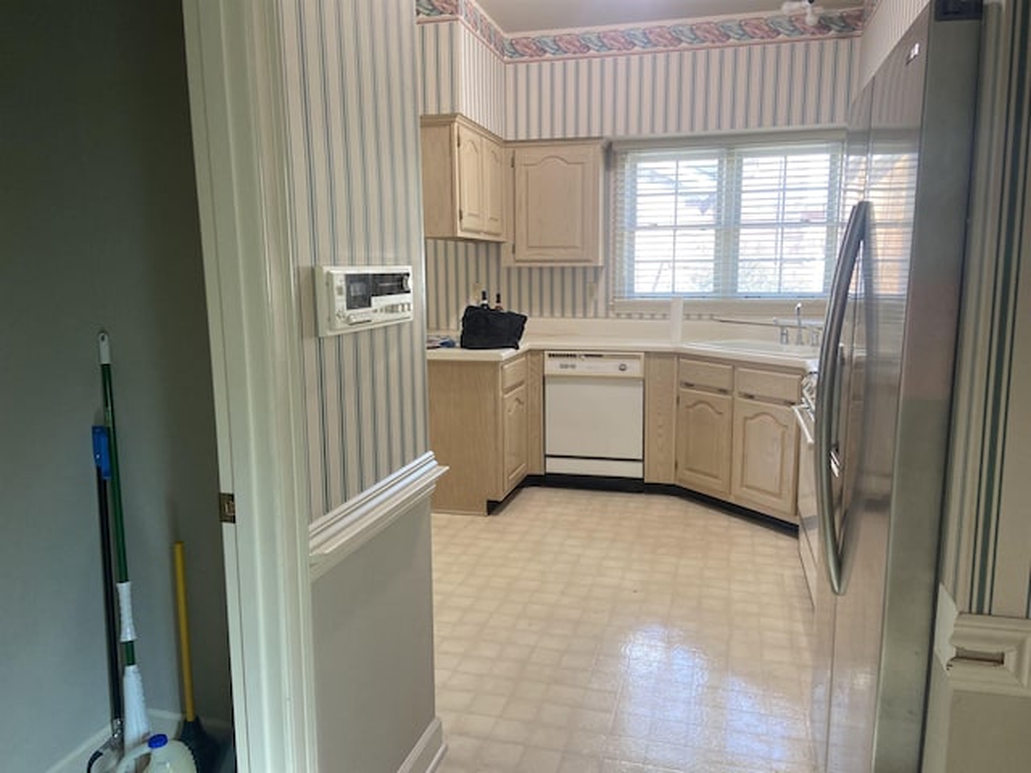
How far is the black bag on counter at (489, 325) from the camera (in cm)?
412.9
